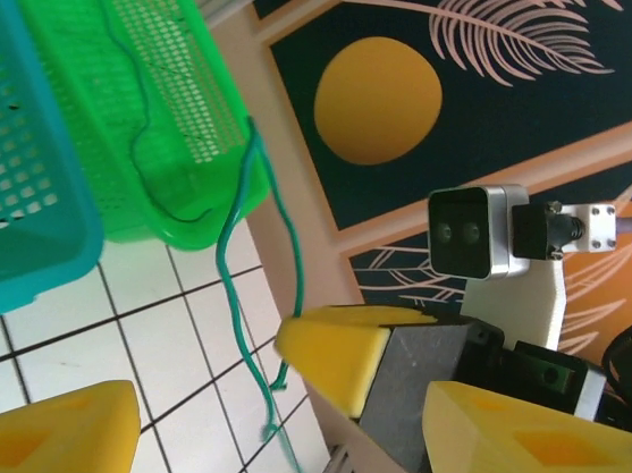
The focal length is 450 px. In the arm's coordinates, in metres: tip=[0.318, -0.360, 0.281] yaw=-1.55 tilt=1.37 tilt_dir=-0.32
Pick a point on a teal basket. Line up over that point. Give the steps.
Teal basket: pixel (8, 229)
Spot straight below the gripper: left of the picture
Gap right in the picture ≈ 0.008 m
Gap up in the picture ≈ 0.157 m
Picture right, in the arm's axes = (cos(yaw), sin(yaw)) = (cos(-1.55), sin(-1.55)) = (0.021, -1.000)
Picture up, in the arm's axes = (-sin(yaw), cos(yaw)) = (1.000, 0.021)
Move = gap right * picture right + gap up * picture up = 0.008 * (0.021, -1.000) + 0.157 * (1.000, 0.021) = (0.157, -0.005) m
Target = tip + move = (0.318, -0.360) + (0.157, -0.005) = (0.475, -0.365) m
Length of the move = sqrt(0.157^2 + (-0.005)^2) = 0.157 m
Already lined up (within 0.02 m)? 0.157 >= 0.02, so no
